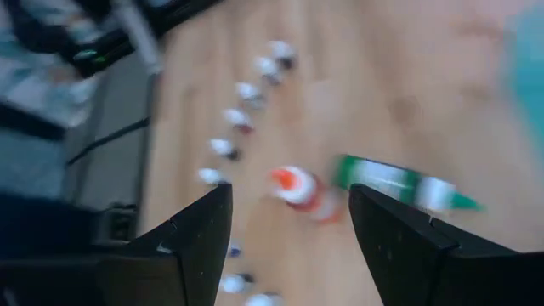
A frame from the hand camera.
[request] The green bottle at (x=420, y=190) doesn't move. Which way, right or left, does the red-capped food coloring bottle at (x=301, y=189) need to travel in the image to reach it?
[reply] right
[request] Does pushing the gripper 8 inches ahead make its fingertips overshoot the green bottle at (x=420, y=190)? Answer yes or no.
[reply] Yes.
